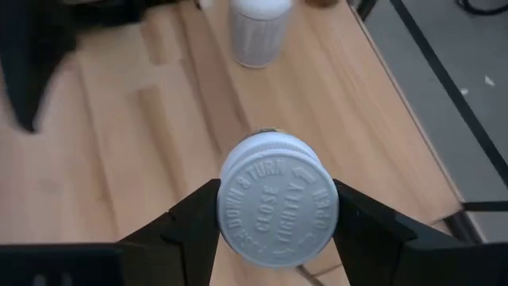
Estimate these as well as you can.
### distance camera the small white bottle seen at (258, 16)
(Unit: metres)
0.238 m from the camera.

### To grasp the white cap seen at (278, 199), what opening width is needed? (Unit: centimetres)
Best guess: 4.2 cm.

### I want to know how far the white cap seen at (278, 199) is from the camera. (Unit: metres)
0.088 m or so.

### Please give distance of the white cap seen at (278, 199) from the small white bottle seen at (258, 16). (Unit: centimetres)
My estimate is 20.3 cm.

